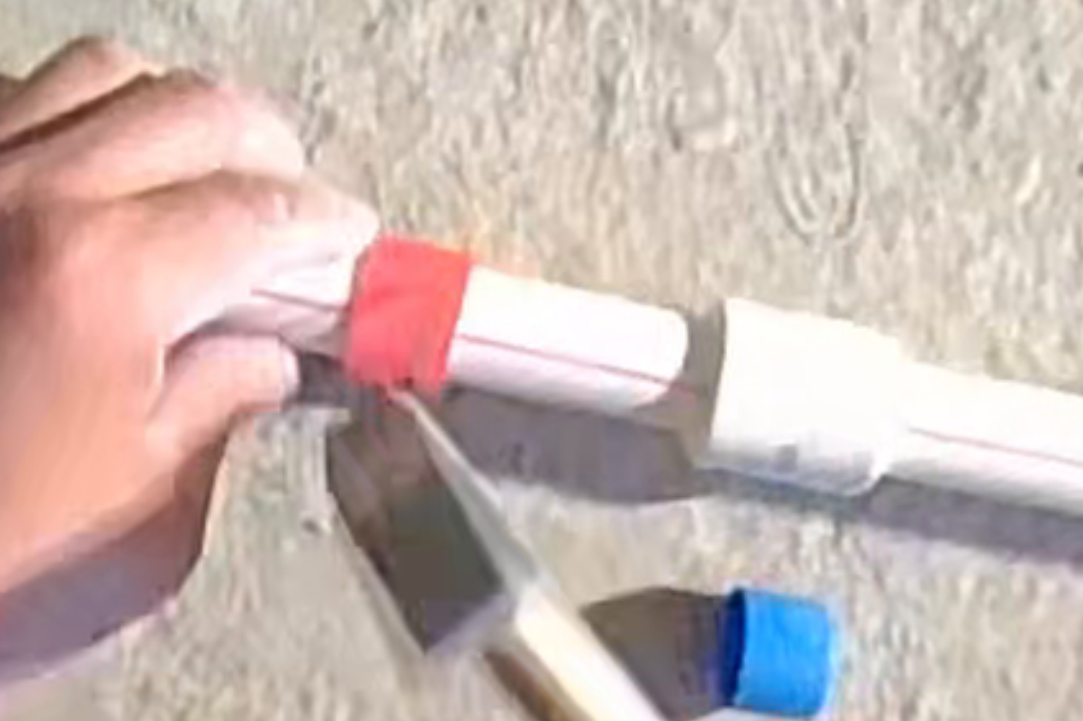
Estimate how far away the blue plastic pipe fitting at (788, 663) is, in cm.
45.7
